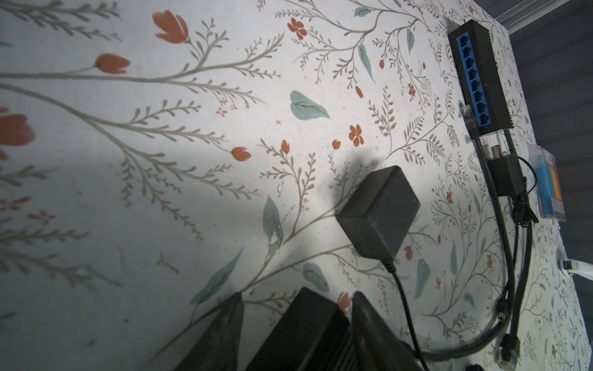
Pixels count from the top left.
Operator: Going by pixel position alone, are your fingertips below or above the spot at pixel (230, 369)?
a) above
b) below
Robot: a
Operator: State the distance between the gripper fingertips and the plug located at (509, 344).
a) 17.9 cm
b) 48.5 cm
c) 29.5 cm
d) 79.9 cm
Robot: c
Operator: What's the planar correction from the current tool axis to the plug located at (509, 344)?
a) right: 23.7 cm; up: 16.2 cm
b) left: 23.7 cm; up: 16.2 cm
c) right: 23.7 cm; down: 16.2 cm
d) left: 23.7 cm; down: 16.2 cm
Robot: c
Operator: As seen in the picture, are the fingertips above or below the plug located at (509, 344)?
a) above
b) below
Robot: a
